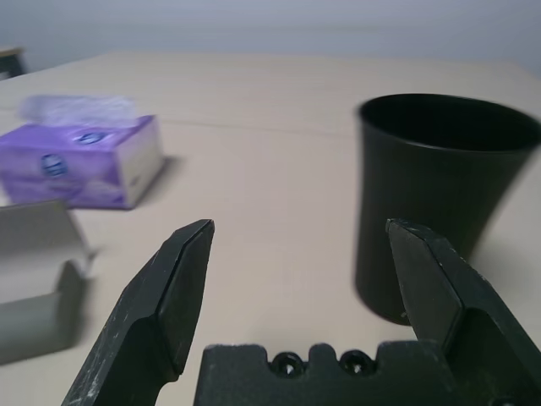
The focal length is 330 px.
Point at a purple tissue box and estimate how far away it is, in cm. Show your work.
Location: (87, 167)
Edge pixels: (78, 126), (84, 207)
Span in pixels = √((84 − 78)² + (207 − 126)²) = 81 px
Actual span ≈ 7.6 cm
Depth = focal length × actual span ÷ span in pixels = 330 × 7.6 ÷ 81 = 31.0 cm
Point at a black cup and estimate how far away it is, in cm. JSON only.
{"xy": [444, 156], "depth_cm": 14.6}
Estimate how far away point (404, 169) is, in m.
0.16
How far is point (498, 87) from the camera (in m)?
0.69
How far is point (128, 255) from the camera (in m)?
0.26
